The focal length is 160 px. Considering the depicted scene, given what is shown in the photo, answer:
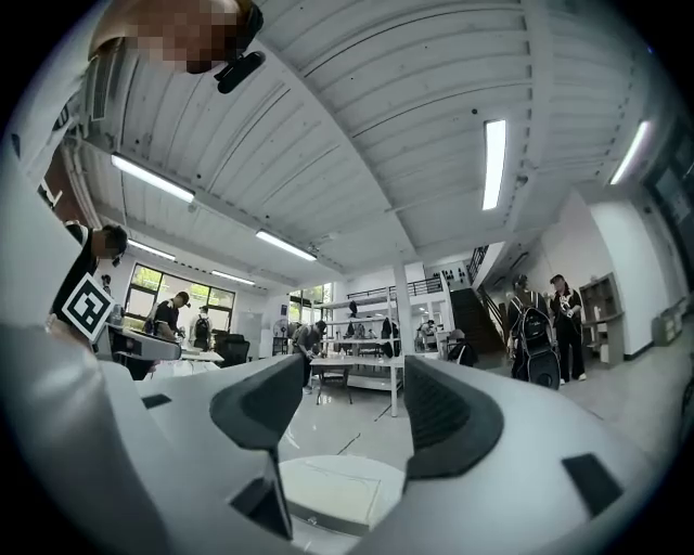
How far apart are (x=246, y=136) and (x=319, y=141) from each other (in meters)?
0.766

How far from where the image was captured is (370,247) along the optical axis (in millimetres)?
3354

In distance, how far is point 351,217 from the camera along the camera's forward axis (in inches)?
98.24

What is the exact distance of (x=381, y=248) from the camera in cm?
341.3

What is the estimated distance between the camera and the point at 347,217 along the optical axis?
8.183 feet

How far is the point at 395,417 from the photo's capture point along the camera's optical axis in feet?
5.417

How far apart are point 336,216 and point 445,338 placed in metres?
4.219

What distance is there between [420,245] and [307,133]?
290.2 cm

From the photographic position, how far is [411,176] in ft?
5.844

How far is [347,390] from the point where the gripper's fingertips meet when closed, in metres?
2.849

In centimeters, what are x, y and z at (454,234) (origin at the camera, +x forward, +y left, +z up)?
(289.8, -210.1, 81.4)

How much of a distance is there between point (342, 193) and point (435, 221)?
1675 mm

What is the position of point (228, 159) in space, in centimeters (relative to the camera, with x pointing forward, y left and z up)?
(139.6, 140.8, 133.9)

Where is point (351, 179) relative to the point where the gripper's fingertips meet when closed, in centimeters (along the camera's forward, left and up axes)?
(174.0, -3.2, 123.7)

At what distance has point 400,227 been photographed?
2.456 metres

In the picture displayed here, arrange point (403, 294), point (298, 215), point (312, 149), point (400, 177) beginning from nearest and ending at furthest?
1. point (312, 149)
2. point (400, 177)
3. point (298, 215)
4. point (403, 294)

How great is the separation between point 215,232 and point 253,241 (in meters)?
0.768

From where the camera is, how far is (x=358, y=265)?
4.031 meters

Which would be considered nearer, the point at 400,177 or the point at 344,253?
the point at 400,177

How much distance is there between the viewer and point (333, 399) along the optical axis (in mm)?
2353

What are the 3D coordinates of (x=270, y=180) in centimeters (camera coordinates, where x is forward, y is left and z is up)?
(177.2, 99.8, 119.5)

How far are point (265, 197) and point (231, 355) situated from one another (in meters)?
2.685

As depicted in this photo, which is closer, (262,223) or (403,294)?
(262,223)

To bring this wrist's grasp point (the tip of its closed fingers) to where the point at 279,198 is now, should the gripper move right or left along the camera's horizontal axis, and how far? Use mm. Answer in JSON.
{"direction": "left", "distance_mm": 986}

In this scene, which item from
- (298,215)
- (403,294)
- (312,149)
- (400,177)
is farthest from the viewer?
(403,294)

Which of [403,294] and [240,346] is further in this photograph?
[403,294]

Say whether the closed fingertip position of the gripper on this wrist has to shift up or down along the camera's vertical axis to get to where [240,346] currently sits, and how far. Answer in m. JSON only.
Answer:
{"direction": "down", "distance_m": 1.236}
